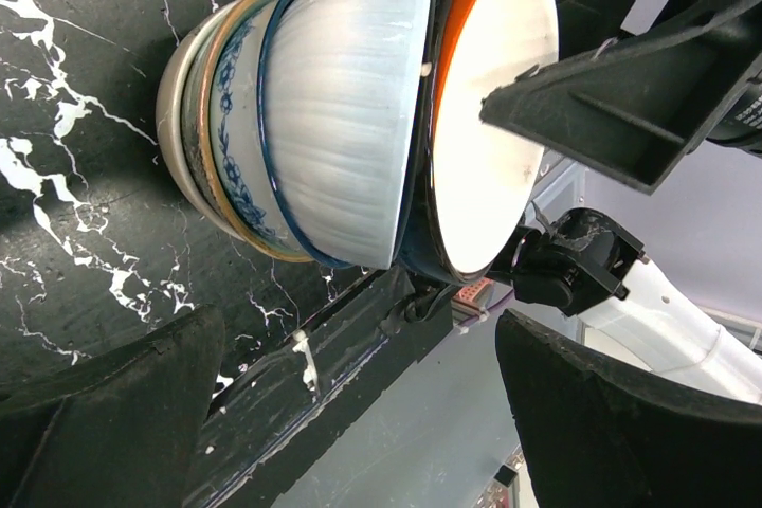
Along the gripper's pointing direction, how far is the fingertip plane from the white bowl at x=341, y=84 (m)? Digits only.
0.043

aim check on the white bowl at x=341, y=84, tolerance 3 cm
No

